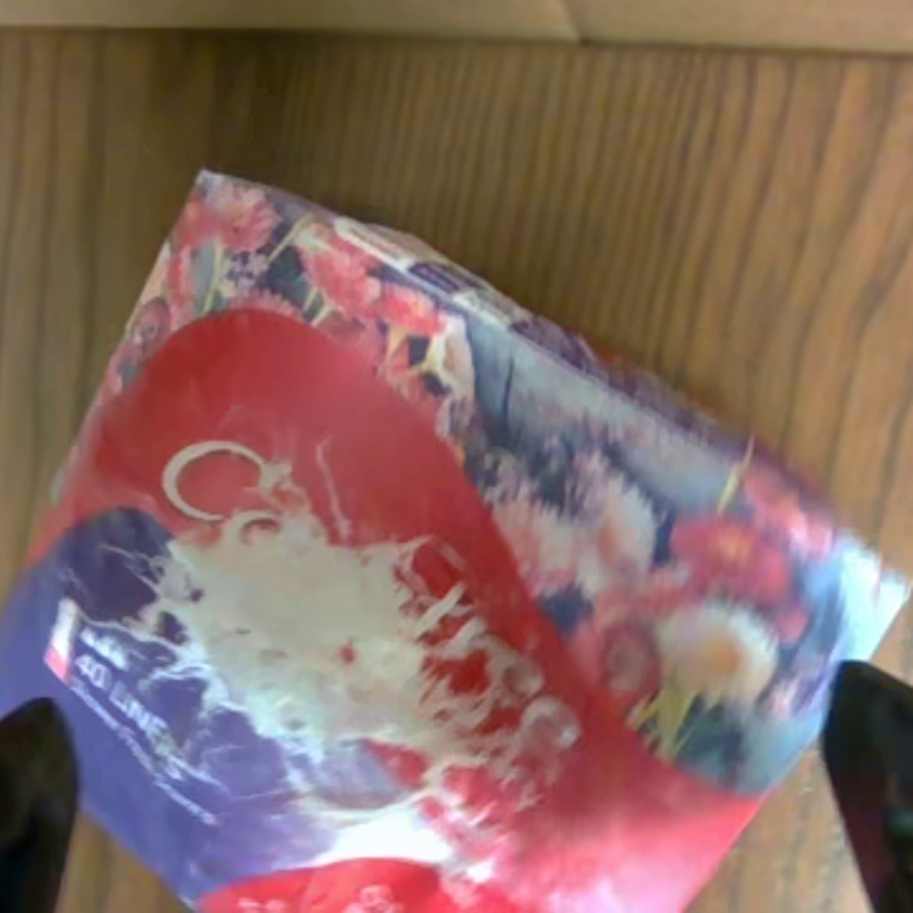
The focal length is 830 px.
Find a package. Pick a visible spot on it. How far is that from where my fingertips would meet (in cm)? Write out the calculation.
Where the fingertips would meet: at (424, 755), depth ≈ 9.5 cm
Package: at (437, 617), depth ≈ 12.3 cm
Ahead = object depth - fingertip depth = 12.3 - 9.5 = 2.8 cm
Right of the fingertips ≈ 0.2 cm
Down from the fingertips ≈ -1.0 cm
Straight-line distance = √(ahead² + right² + down²) = √(2.8² + 0.2² + (-1.0)²) = 3.0 cm
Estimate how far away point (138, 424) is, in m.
0.140
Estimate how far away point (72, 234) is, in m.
0.219
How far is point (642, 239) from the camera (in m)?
0.167
